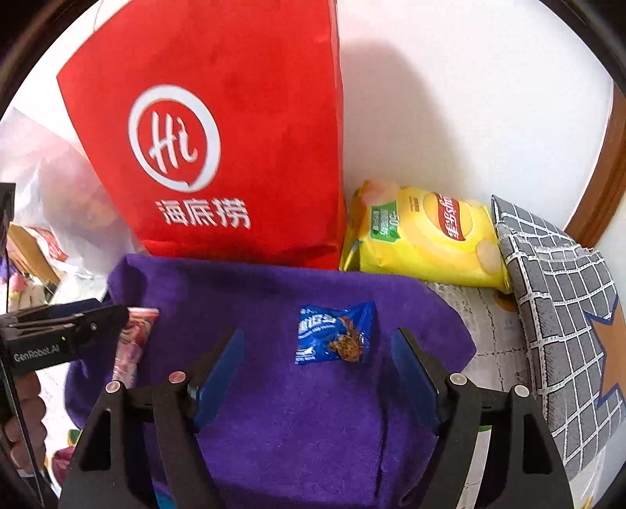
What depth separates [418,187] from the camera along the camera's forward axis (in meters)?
0.24

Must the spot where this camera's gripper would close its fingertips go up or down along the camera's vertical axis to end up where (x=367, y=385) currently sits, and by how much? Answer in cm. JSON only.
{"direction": "down", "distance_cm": 5.2}

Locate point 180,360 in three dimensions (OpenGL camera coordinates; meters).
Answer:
(-0.125, -0.086, -0.182)

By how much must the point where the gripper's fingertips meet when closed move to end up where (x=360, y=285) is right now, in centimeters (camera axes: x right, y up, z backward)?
(3.3, 2.1, -6.1)

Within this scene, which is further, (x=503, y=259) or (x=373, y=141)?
(x=373, y=141)

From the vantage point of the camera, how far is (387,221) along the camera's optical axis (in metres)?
0.21

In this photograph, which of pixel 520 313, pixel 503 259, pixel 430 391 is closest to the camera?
pixel 430 391

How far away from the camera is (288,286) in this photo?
7.94 inches

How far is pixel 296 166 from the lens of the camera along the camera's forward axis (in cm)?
13.0

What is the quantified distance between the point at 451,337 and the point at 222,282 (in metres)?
0.21

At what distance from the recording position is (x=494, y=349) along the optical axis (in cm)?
17.0

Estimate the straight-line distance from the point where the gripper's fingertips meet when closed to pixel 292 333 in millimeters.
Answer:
72

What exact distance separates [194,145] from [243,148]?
0.117ft

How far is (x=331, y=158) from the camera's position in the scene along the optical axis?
12.3 centimetres

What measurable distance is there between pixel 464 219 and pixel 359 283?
0.14 m

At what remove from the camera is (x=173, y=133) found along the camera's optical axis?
116 millimetres

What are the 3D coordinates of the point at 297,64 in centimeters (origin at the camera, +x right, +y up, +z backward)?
(-0.9, 9.3, -8.2)

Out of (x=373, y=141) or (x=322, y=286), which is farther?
(x=373, y=141)

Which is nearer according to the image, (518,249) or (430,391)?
(430,391)

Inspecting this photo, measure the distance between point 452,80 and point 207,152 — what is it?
0.801 ft

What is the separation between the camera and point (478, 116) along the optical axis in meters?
0.19

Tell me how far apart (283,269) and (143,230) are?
0.525 ft

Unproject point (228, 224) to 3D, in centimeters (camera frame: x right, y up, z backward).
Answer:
(-7.0, 3.2, -17.7)

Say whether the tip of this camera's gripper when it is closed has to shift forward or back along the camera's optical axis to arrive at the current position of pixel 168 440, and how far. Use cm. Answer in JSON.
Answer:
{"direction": "back", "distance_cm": 8.7}

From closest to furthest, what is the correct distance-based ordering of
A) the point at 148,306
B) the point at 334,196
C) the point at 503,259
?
1. the point at 334,196
2. the point at 503,259
3. the point at 148,306

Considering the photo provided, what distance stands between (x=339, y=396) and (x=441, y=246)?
155 mm

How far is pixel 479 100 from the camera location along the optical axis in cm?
17.2
